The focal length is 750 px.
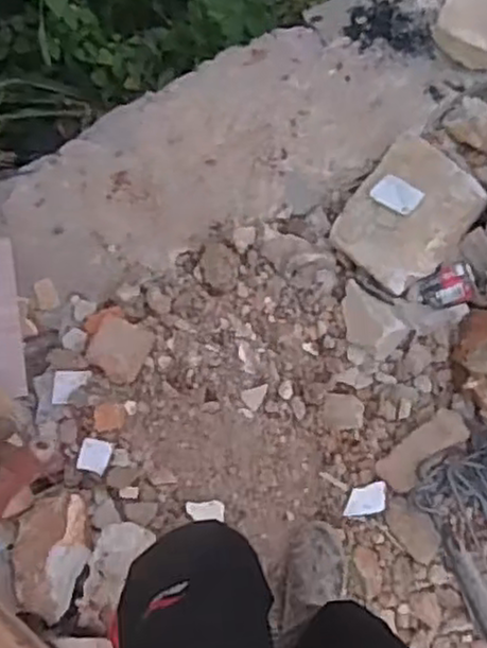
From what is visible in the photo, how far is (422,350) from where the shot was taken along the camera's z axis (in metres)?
1.438

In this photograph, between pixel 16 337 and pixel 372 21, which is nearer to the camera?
pixel 16 337

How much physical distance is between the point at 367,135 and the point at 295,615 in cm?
94.9

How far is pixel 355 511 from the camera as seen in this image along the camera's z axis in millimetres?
1386

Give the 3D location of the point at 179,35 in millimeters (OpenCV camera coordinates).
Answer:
(-164, -756, 2025)

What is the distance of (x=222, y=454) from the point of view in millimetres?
1428

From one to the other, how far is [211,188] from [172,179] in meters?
0.081

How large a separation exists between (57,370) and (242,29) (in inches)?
36.33

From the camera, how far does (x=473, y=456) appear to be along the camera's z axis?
135.3 centimetres

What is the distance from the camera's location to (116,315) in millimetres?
1472

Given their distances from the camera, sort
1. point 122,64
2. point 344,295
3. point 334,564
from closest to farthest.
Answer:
point 334,564 < point 344,295 < point 122,64

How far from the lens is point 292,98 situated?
5.069ft

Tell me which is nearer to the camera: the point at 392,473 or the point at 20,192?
the point at 392,473

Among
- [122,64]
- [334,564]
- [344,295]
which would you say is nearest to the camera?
[334,564]

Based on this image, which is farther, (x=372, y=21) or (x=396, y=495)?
(x=372, y=21)

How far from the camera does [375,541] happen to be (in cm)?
136.6

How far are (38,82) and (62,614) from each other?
4.355 ft

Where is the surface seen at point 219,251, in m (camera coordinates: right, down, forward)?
(-0.047, -0.142, 1.506)

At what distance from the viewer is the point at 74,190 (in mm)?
1535

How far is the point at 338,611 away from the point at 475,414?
575 millimetres

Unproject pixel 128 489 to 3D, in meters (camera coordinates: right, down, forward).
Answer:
(-0.213, 0.310, 1.411)

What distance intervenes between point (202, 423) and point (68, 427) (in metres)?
0.248

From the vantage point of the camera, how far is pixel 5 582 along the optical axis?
1.349 meters
